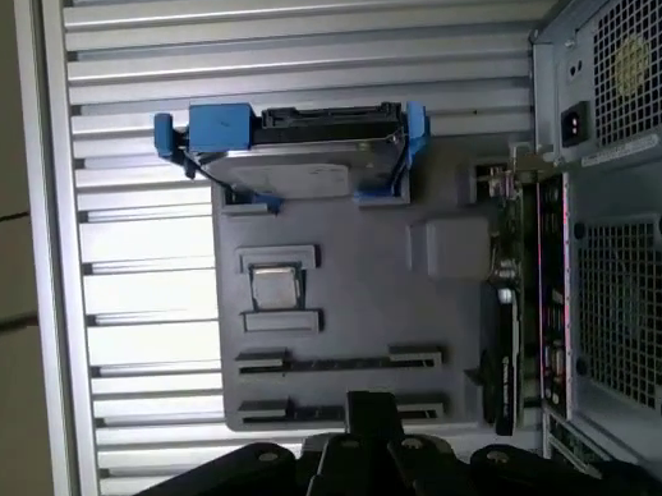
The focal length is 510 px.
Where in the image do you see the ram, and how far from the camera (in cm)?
(505,329), 29.1 cm

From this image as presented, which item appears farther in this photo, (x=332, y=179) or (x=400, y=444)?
(x=332, y=179)

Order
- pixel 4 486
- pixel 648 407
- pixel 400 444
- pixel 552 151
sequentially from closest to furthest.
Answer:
pixel 400 444 < pixel 648 407 < pixel 552 151 < pixel 4 486

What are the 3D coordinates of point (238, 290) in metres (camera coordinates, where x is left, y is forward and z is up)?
(0.067, 0.366, -0.031)

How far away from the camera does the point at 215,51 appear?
1.233 ft

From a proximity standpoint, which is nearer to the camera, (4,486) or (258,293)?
(258,293)

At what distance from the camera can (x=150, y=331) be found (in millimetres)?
378

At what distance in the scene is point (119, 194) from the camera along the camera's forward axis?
0.38 metres

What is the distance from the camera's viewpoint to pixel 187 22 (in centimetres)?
37.6

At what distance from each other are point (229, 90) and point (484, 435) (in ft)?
1.04

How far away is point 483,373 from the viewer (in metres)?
0.33

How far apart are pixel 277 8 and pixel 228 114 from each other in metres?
0.20

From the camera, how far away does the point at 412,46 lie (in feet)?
1.22

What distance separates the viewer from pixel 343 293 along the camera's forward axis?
36.5 centimetres

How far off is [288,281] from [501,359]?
0.15m

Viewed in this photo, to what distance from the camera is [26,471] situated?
1.18 meters

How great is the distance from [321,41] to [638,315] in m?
0.27

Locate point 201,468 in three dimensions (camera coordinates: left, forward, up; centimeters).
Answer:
(2.6, 10.1, -4.5)
